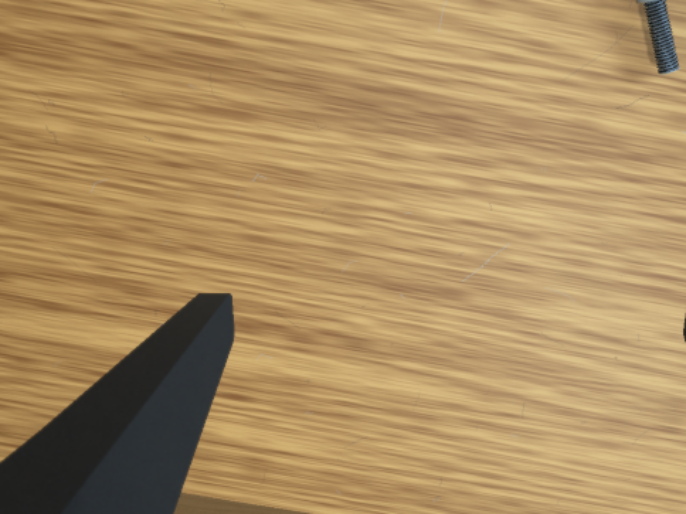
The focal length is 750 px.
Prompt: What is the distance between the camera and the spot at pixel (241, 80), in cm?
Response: 28.8 centimetres

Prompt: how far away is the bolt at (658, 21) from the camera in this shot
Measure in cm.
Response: 25.7 centimetres

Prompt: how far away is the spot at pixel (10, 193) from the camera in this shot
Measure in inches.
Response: 12.3 inches

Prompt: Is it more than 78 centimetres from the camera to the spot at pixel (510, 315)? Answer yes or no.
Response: No

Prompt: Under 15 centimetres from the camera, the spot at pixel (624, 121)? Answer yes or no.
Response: No

